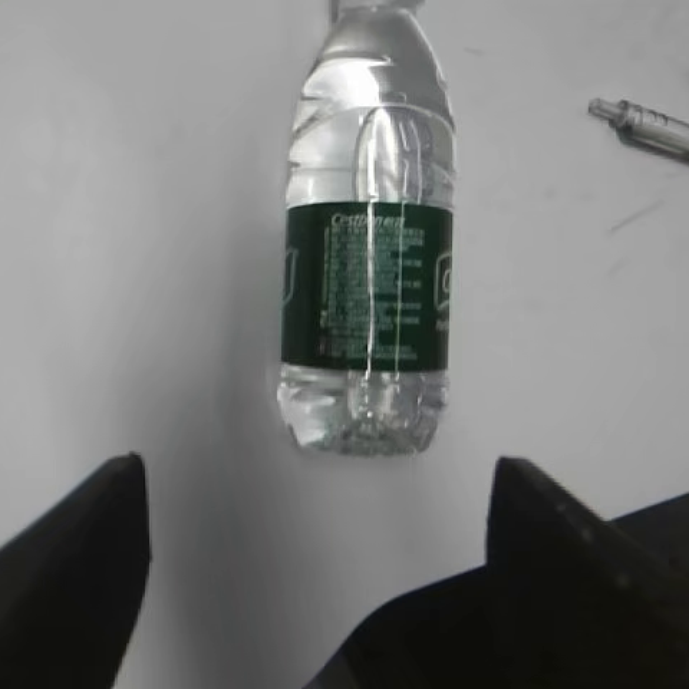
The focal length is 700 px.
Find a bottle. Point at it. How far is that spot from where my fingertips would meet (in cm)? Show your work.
Where the fingertips would meet: pixel (318, 526), depth ≈ 12.0 cm
Bottle: pixel (369, 194), depth ≈ 22.1 cm
Ahead = object depth - fingertip depth = 22.1 - 12.0 = 10.1 cm
Right of the fingertips ≈ 1.8 cm
Down from the fingertips ≈ -7.4 cm
Total distance = √(ahead² + right² + down²) = √(10.1² + 1.8² + (-7.4)²) = 12.6 cm
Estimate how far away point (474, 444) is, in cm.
28.8
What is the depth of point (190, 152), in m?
0.266
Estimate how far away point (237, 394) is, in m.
0.270
